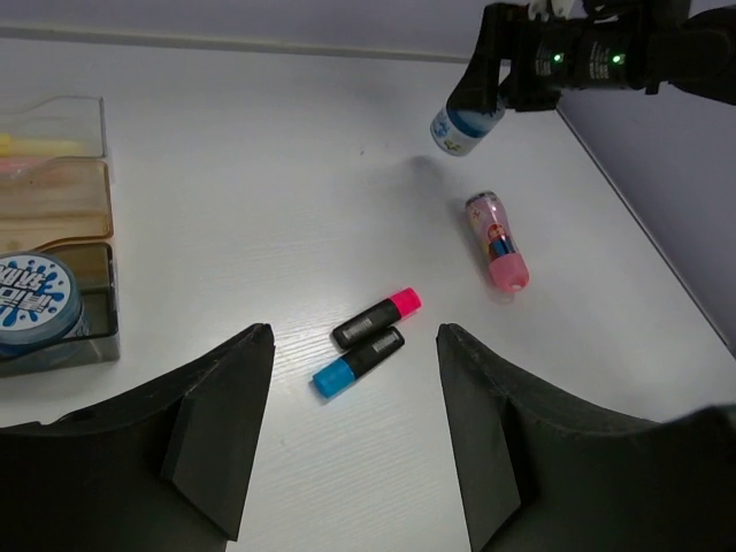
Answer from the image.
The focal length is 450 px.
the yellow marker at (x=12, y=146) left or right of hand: left
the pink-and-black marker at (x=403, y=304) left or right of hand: right
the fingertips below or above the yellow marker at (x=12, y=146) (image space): below
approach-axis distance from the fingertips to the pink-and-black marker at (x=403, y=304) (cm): 20.1
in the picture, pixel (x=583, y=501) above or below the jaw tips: below
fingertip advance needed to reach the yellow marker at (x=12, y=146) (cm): 27.9
